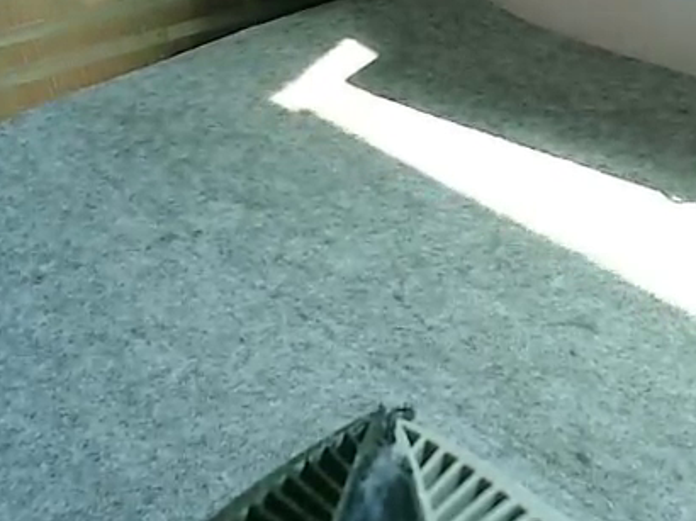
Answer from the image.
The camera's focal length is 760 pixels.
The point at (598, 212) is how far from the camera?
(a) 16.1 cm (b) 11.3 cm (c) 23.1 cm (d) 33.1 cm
d
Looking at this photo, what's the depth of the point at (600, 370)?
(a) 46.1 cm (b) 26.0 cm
b
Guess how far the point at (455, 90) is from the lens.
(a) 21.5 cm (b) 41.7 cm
b
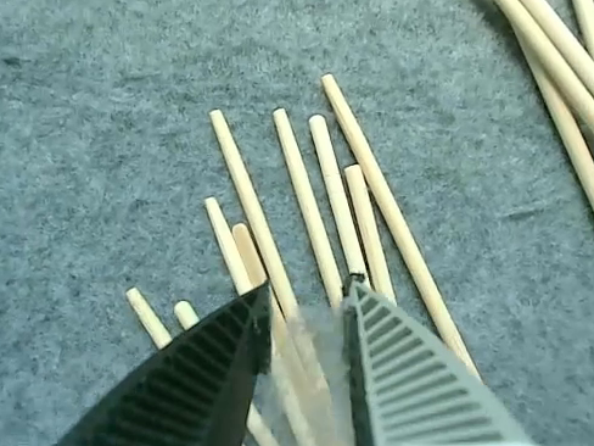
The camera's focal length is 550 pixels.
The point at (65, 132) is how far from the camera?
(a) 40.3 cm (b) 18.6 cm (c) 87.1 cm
b
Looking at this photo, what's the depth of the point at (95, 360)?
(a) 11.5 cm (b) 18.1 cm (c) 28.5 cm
b
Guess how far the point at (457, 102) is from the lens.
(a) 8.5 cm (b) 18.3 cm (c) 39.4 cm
b
